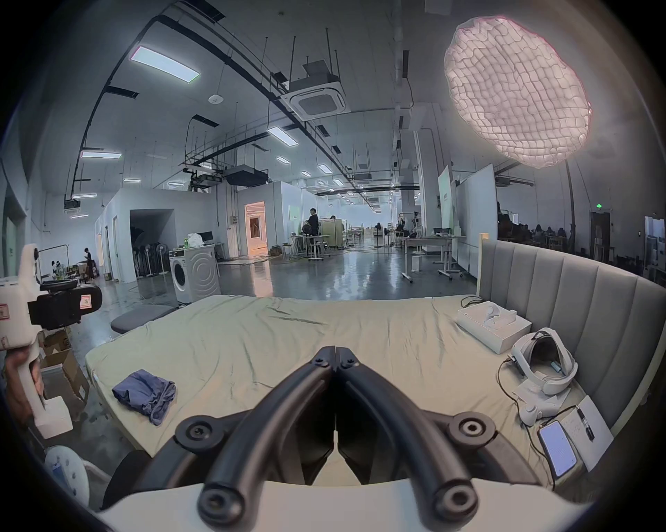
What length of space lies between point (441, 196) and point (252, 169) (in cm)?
609.3

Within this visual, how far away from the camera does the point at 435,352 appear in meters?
0.58

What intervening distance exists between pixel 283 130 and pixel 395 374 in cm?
503.5

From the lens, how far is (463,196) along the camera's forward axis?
3.12 meters

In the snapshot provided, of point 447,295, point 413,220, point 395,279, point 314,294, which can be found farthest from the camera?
point 413,220

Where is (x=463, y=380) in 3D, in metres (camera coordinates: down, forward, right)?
(0.329, 0.424, 0.375)

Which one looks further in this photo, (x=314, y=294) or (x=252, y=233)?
(x=252, y=233)

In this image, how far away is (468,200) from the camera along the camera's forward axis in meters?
2.91

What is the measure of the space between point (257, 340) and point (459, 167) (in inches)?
290.68

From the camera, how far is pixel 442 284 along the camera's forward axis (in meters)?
2.82

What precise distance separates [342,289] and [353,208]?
4975 millimetres

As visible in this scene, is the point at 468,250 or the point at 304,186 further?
the point at 304,186

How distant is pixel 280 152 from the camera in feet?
22.11

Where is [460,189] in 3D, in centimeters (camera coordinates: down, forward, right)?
(-154.4, 327.2, 257.0)

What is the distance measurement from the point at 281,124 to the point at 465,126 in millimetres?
6050

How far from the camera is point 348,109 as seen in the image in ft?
9.79

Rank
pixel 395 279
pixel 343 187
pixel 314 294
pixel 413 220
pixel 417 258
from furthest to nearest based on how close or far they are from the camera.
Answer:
pixel 343 187 > pixel 413 220 > pixel 417 258 > pixel 395 279 > pixel 314 294

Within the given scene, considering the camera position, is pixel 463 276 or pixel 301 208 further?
pixel 301 208

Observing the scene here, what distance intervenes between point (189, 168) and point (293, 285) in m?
5.71

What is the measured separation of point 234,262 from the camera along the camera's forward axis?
250.47 inches

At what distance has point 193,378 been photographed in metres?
0.47

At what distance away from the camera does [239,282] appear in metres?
3.87

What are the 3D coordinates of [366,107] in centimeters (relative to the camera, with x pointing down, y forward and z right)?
(-511.4, 496.7, 107.9)
